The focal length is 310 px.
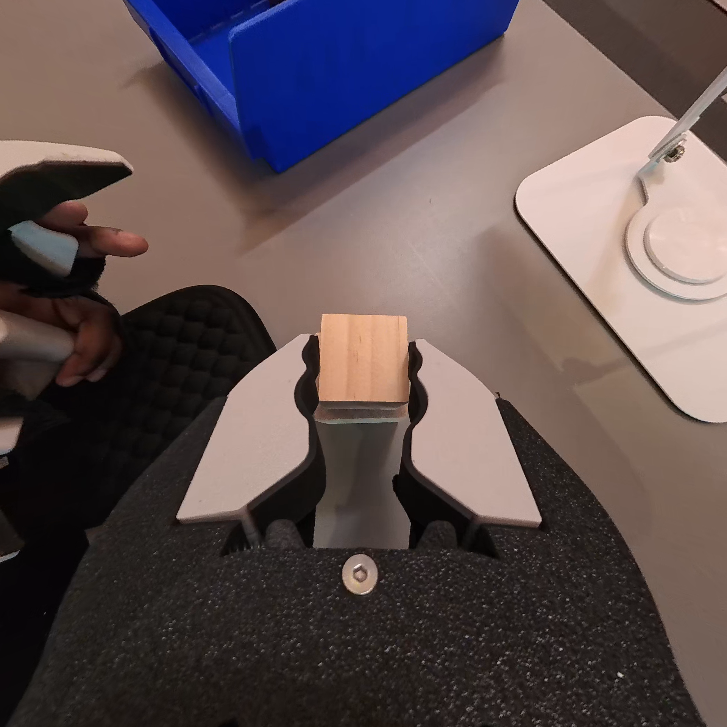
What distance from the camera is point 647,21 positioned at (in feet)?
0.958

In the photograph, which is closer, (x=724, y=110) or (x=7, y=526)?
(x=7, y=526)

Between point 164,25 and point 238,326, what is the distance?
0.245m

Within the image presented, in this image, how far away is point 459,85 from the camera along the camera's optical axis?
0.920ft

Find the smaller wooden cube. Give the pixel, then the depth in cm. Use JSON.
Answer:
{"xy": [362, 358], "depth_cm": 13.0}

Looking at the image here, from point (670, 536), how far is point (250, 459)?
0.868ft

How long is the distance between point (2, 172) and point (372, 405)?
0.153 metres

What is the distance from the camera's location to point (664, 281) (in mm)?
222

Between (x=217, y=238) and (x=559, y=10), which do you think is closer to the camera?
(x=217, y=238)

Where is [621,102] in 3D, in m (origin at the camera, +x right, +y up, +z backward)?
(0.229, 0.231, -0.271)

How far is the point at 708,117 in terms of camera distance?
26.5cm

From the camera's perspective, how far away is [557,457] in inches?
2.93

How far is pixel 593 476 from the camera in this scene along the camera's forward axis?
7.92 inches

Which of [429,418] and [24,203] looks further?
[24,203]

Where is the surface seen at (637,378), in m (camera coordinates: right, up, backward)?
(0.194, -0.010, -0.215)

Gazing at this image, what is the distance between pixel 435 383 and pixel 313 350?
50mm

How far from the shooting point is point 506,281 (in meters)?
0.235

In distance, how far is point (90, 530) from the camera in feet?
0.659
